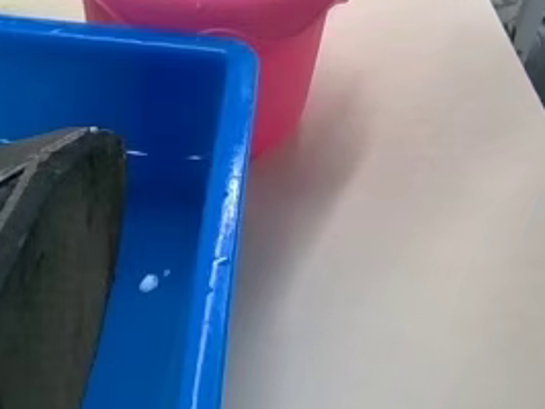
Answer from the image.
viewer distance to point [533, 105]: 391 millimetres
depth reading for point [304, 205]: 328 millimetres
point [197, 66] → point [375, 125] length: 124 millimetres
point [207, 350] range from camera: 189 millimetres
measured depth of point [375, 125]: 369 millimetres
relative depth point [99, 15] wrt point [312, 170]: -56 millimetres
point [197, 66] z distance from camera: 269 millimetres
